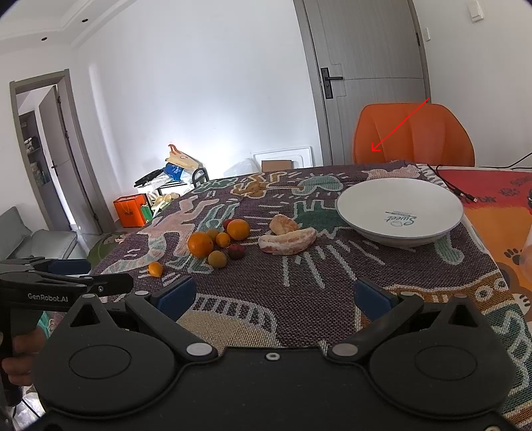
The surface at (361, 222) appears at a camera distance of 14.1 inches.
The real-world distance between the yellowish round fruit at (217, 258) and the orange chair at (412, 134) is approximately 32.4 inches.
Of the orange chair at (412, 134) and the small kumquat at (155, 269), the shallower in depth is the small kumquat.
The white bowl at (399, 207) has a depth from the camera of 15.2 inches.
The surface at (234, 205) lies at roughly 20.8 inches from the camera.
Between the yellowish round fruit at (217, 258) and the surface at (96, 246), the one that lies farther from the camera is the surface at (96, 246).
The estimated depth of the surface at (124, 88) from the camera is 73.2 inches.
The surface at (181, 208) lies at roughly 23.6 inches from the camera.
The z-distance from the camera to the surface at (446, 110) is 27.5 inches.
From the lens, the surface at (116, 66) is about 68.6 inches away.
